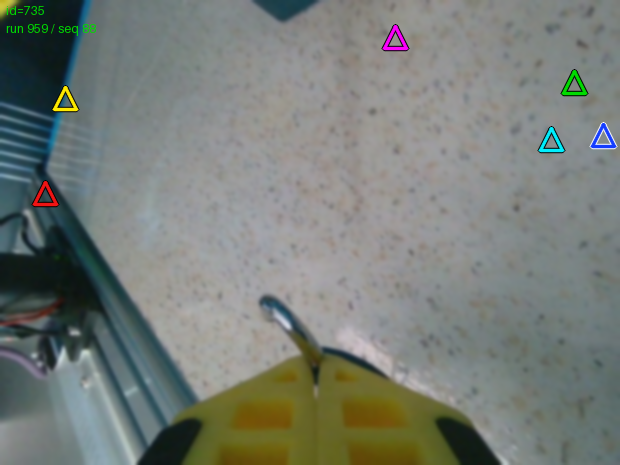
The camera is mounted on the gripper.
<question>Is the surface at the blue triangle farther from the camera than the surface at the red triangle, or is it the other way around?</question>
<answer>surface at the red triangle</answer>
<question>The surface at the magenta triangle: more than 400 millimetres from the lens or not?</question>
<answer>No.</answer>
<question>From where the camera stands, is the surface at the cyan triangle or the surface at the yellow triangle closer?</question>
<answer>surface at the cyan triangle</answer>
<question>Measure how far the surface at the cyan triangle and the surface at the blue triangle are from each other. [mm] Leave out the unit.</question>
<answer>13</answer>
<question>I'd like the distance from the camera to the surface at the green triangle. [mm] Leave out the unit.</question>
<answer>119</answer>
